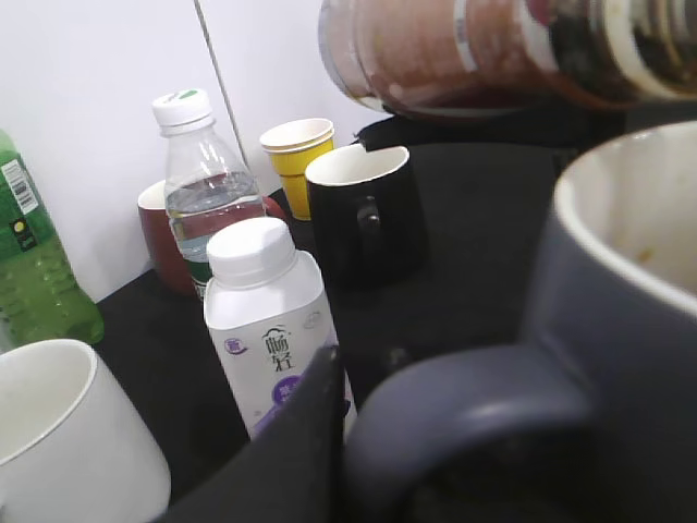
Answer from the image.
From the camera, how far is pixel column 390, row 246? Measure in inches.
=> Pixel column 390, row 246 sits about 14.7 in away.
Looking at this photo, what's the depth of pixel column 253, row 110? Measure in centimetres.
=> Estimated at 57.1 cm.
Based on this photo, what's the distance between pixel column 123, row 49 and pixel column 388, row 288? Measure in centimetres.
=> Estimated: 29.8 cm.
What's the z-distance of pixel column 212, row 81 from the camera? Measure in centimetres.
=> That's 52.6 cm.
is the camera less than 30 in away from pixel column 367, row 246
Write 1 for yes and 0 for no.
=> 1
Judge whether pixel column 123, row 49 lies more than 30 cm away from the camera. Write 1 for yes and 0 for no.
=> 1
